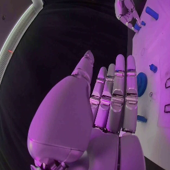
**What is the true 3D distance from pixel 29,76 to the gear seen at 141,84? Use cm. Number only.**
103.4

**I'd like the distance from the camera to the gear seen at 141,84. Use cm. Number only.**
21.5

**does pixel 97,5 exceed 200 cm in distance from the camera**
No.

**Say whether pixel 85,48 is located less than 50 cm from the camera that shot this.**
No.

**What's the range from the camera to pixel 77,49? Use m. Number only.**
0.773

